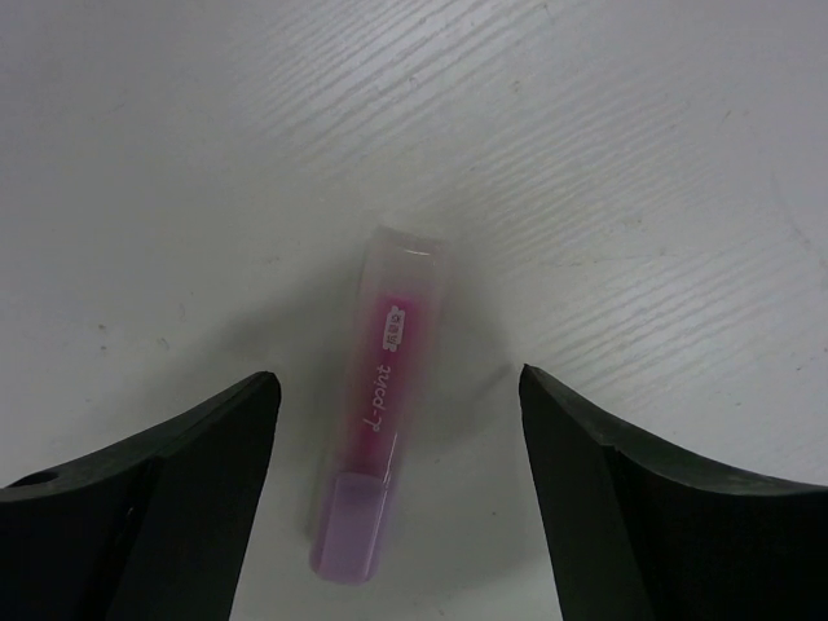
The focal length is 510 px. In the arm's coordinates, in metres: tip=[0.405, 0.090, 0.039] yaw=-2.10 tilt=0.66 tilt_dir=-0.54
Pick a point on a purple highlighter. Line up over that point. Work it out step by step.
Purple highlighter: at (382, 427)
Where the gripper would land: (398, 380)
Offset right in the image ≈ -0.005 m
Offset up in the image ≈ -0.015 m
Image right, in the arm's axes = (cos(yaw), sin(yaw)) = (cos(-2.10), sin(-2.10)) = (-0.505, -0.863)
Image up, in the arm's axes = (-sin(yaw), cos(yaw)) = (0.863, -0.505)
Move = offset right × image right + offset up × image up = -0.005 × (-0.505, -0.863) + (-0.015) × (0.863, -0.505) = (-0.010, 0.012) m
New position = tip + move = (0.405, 0.090) + (-0.010, 0.012) = (0.395, 0.102) m
Distance to move = √((-0.010)² + 0.012²) = 0.016 m
Already lined up (within 0.02 m)? 0.016 < 0.02, so yes
